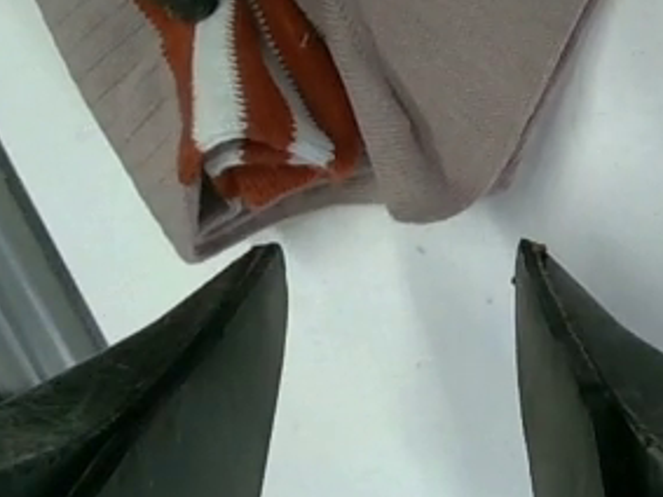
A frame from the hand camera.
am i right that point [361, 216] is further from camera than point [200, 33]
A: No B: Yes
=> B
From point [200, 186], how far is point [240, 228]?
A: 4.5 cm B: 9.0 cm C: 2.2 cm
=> C
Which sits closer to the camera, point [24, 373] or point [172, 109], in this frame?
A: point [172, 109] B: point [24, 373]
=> A
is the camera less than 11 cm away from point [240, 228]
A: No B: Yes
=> A
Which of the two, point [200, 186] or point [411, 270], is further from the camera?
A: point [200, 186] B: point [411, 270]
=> B
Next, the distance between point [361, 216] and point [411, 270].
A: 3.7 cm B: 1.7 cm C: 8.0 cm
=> B
